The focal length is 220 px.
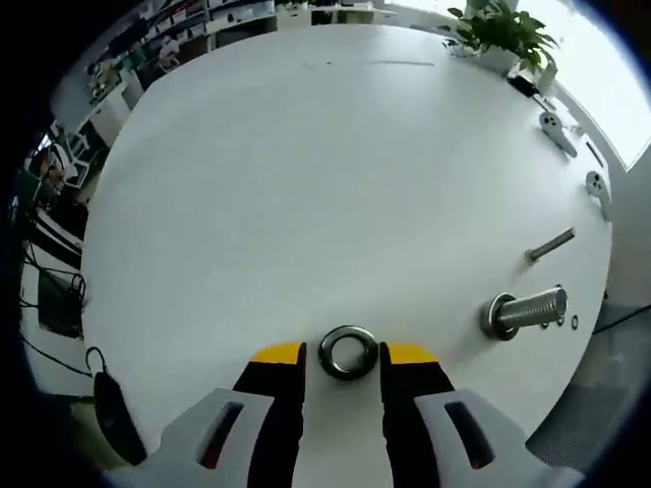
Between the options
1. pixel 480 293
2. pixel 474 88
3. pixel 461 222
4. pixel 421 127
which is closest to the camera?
pixel 480 293

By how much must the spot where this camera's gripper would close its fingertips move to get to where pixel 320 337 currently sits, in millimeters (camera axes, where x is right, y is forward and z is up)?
(-10, 3, -5)

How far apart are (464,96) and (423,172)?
26.4 cm

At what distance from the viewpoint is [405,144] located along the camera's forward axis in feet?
0.632

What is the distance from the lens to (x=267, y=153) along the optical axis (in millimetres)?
184

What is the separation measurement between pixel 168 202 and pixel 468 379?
30.6 centimetres

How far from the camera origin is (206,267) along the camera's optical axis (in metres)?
0.141

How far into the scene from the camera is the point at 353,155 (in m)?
0.184

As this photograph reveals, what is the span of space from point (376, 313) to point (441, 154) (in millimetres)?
173

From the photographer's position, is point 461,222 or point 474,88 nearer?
point 461,222

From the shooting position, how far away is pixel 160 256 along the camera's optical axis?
14.3cm

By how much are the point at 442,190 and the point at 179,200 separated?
9.80 inches

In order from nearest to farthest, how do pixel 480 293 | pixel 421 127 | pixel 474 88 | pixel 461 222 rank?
pixel 480 293
pixel 461 222
pixel 421 127
pixel 474 88

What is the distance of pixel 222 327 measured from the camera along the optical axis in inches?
4.98

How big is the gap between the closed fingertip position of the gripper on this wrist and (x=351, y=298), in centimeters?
2.5

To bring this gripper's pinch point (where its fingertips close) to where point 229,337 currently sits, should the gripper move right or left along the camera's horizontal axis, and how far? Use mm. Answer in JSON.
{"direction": "left", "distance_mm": 73}

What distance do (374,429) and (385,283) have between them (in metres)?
0.103

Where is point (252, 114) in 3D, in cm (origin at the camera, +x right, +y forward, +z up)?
(-10.7, 21.2, 16.5)

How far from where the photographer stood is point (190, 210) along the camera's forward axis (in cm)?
16.0

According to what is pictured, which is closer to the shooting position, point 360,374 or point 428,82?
point 360,374

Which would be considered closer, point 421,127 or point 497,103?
point 421,127

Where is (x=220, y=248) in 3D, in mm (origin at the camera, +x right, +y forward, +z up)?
(-92, 148, 0)

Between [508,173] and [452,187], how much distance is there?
10.8 centimetres

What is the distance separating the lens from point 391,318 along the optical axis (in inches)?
5.21

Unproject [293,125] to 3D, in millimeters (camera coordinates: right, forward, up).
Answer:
(-50, 200, 132)

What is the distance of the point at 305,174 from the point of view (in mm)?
174

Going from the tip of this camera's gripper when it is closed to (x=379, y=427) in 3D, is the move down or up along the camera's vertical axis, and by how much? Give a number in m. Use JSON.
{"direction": "down", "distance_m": 0.067}
